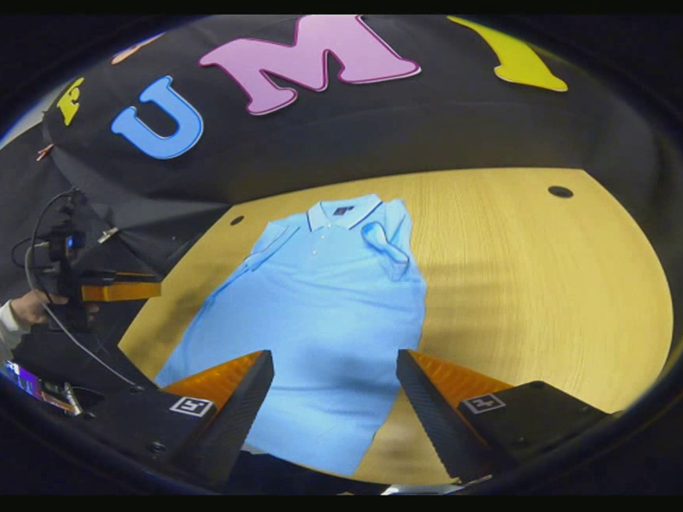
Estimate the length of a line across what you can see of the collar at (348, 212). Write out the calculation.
Physical span ≈ 15.2 cm
Endpoints: (307, 219), (374, 209)
Apparent span = √((374 - 307)² + (219 - 209)²) = 68 px
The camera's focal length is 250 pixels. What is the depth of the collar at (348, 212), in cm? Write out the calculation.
Distance from the camera = focal length × physical span / apparent span = 250 × 15.2 / 68 = 55.9 cm
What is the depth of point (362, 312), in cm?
35.7
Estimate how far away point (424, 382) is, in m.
0.104
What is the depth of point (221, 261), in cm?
61.1
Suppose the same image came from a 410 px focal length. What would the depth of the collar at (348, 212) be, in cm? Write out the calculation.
Distance from the camera = focal length × physical span / apparent span = 410 × 15.2 / 68 = 91.6 cm
